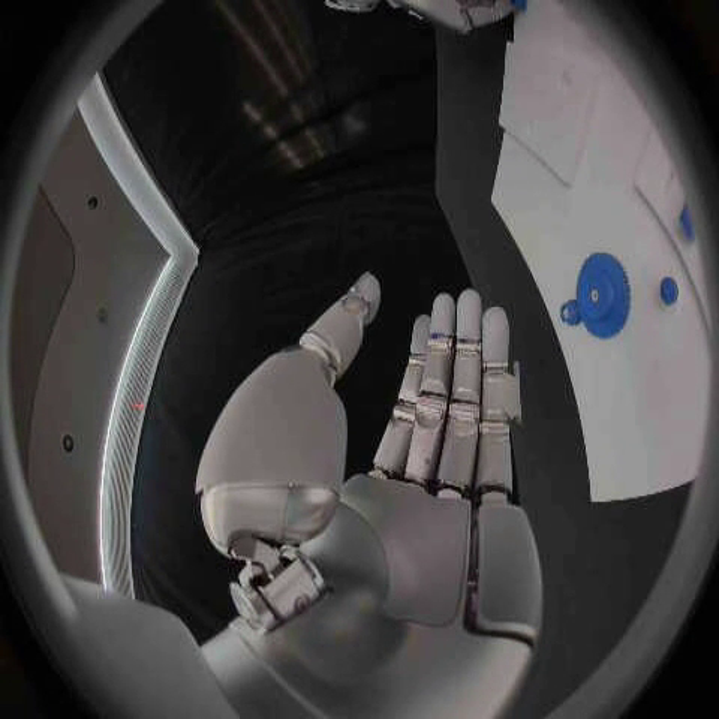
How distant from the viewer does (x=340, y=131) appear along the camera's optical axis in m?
0.783

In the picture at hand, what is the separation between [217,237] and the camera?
1.157 meters

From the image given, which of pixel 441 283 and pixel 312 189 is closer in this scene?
pixel 441 283

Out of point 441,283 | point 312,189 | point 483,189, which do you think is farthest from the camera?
point 312,189

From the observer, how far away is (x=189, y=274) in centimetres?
110.6

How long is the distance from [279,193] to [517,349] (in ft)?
4.325

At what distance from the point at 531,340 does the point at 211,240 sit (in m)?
1.768

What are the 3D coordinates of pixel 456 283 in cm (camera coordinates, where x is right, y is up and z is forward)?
(37.0, 24.1, 73.7)

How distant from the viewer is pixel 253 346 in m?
0.809

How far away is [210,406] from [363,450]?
702 millimetres

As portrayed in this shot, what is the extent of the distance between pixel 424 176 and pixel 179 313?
1677 mm

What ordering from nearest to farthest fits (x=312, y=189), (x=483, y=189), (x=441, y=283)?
(x=483, y=189) < (x=441, y=283) < (x=312, y=189)

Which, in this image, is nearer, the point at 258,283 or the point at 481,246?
the point at 481,246

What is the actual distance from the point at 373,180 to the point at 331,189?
0.243 m

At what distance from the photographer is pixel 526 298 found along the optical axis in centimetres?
24.5

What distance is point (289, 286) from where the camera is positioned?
879 millimetres

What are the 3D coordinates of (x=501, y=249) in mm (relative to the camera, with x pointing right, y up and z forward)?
(248, 158, 296)

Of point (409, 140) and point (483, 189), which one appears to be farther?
point (409, 140)

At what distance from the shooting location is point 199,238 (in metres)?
1.121

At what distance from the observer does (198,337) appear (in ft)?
2.983

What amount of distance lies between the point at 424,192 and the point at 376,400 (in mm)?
937

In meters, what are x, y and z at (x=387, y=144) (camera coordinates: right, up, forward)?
(0.132, 0.912, 0.850)

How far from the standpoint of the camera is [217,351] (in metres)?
0.846
